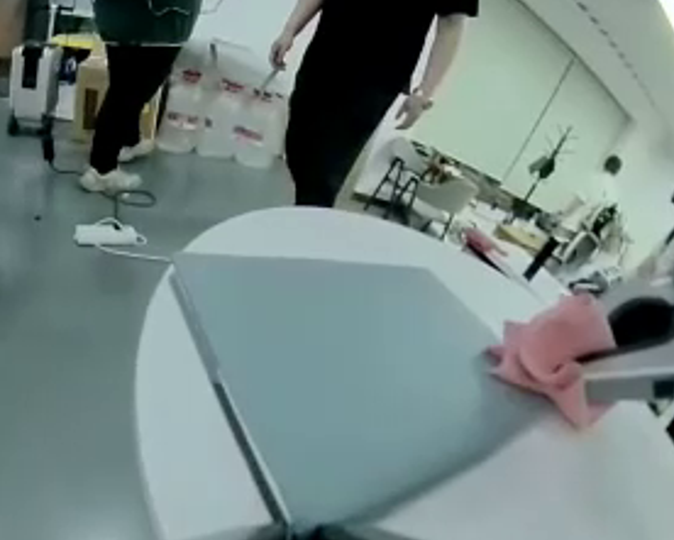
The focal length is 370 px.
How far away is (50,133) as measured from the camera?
6.560 ft

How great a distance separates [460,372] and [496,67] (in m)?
4.711

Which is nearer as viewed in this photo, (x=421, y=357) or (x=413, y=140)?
(x=421, y=357)

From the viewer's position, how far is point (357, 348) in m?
0.171

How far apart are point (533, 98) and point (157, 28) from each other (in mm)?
4465

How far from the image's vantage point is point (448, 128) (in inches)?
164.68

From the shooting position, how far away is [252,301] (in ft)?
0.497

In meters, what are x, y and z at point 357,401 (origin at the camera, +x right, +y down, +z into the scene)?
(0.010, 0.056, 0.152)

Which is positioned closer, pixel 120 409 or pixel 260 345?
pixel 260 345

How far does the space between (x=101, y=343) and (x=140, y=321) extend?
0.520 feet

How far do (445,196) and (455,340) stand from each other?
9.402ft

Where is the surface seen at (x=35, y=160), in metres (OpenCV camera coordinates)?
(-1.655, -0.693, 1.688)

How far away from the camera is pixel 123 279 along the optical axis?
3.904 ft

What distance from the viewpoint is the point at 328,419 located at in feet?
0.460

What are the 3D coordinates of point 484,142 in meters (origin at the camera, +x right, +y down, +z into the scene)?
(1.816, -1.591, 4.474)

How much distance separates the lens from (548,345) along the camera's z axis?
0.709ft

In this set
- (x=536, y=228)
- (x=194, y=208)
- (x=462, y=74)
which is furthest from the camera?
(x=536, y=228)

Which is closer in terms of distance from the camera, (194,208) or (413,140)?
(194,208)

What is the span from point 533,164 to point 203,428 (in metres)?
5.294

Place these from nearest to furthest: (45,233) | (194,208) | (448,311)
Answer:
(448,311)
(45,233)
(194,208)

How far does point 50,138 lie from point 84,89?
0.382 meters

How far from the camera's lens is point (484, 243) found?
1446mm

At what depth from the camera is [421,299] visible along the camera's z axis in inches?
10.47
